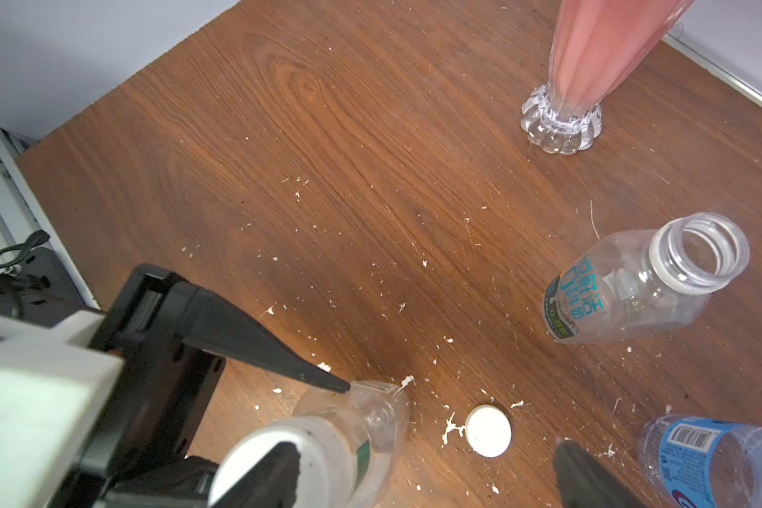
Q1. Would the loose white cap at (489, 431) lead if the dark-labelled bottle at (629, 289) and the loose white cap at (489, 431) got reeled in toward the camera together?
A1. No.

Q2. Were the blue-labelled bottle at (745, 487) moved across to the gripper's other side, would it appear left of the gripper in the image?
A2. Yes.

Q3. Copying the photo's arrangement of the loose white cap at (489, 431) and the blue-labelled bottle at (745, 487) onto a shelf, which side would the blue-labelled bottle at (745, 487) occupy, left or right?
A3. Right.

Q4. To tap the dark-labelled bottle at (629, 289) on the edge farthest from the gripper, which edge should the gripper aim for, right or left as seen by the camera?
A4. Right.

Q5. Suppose a lens blur is added that grows stronger with distance from the camera. Which of the loose white cap at (489, 431) or the dark-labelled bottle at (629, 289) would be more blurred?
A5. The loose white cap.

Q6. Listing them right to left as the camera sees them, which should I name first, the loose white cap at (489, 431) or the dark-labelled bottle at (629, 289)?
A6. The dark-labelled bottle.

